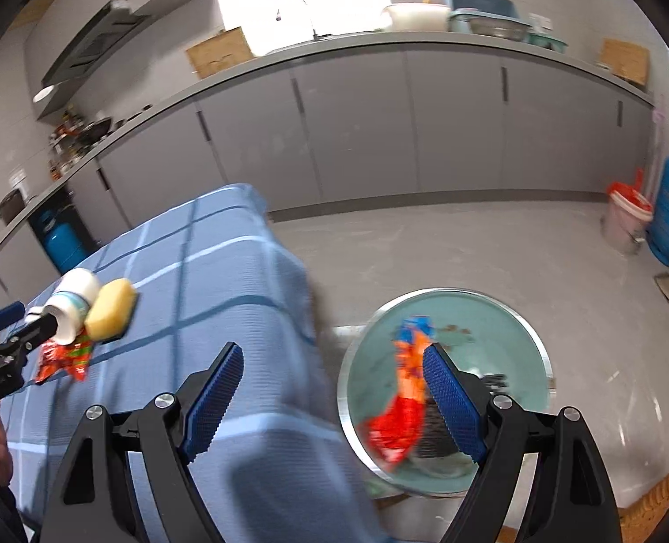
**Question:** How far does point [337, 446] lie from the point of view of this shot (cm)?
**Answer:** 17.5 cm

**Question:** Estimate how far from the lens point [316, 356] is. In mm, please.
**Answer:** 259 mm

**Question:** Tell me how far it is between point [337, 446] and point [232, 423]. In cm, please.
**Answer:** 8.7 cm

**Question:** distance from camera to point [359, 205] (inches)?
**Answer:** 47.7 in

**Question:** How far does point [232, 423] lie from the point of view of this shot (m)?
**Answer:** 0.131 m

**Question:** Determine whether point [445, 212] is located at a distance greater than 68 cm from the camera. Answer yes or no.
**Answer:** yes

